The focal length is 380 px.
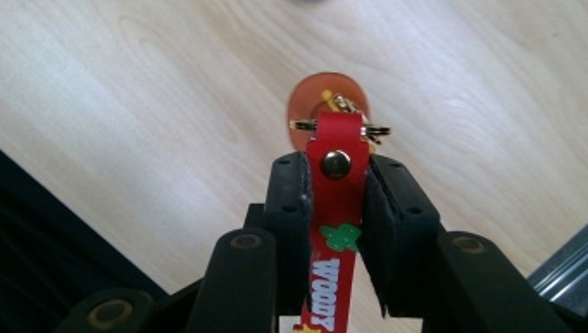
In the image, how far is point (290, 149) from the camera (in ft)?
1.013

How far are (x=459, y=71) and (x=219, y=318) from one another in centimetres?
30.9

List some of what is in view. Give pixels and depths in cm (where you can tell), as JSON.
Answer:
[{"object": "orange-red round charm", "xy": [319, 107]}, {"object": "red keychain strap", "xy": [333, 225], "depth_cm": 10.1}]

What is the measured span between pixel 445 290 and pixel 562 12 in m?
0.343

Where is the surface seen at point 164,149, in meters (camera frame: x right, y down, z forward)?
(-0.103, -0.014, 0.303)

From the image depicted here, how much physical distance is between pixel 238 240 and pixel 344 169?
0.115 ft

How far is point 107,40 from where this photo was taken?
28.8cm

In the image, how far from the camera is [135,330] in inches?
2.14

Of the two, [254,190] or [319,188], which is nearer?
[319,188]

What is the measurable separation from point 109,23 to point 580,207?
431 mm

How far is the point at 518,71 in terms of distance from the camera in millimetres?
310

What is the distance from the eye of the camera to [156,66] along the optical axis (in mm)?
292

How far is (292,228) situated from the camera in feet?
0.257

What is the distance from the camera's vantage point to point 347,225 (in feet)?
0.332

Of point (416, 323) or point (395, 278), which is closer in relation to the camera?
point (395, 278)

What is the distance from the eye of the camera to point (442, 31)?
30.0 centimetres

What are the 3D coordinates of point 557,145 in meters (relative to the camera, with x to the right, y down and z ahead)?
(0.234, -0.018, 0.324)

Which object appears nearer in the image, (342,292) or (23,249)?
(342,292)
